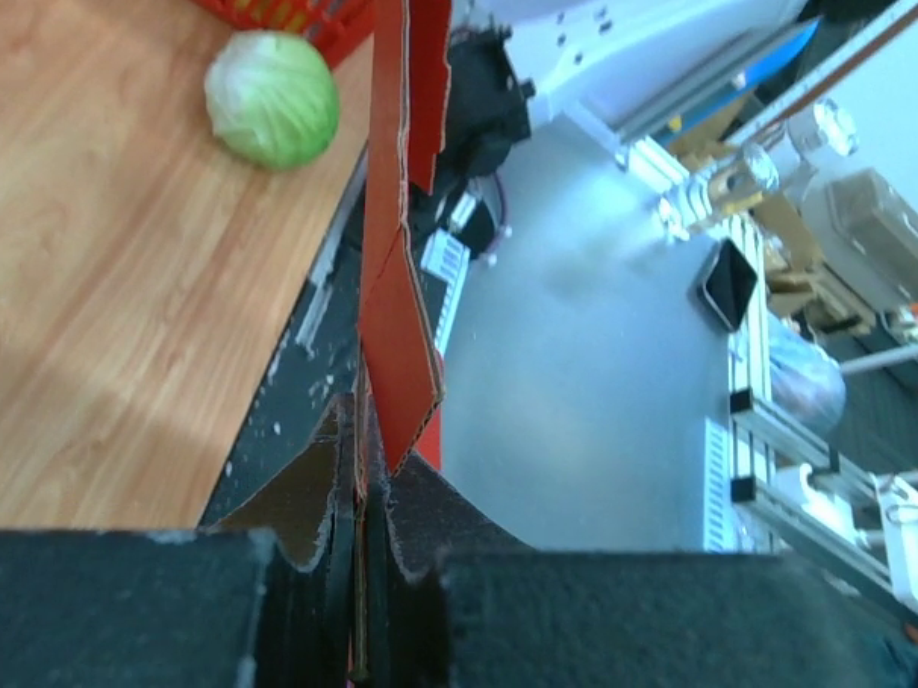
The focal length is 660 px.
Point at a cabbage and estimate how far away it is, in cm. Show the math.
Pixel: (267, 82)
Opposite edges: (271, 32), (271, 167)
Size in pixels = 167 - 32 = 135 px
Real size ≈ 9.1 cm
Distance from the camera = focal length * real size / size in pixels = 660 * 9.1 / 135 = 44.5 cm
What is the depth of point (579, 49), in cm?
44.7
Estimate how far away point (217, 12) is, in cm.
53.8
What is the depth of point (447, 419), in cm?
52.3
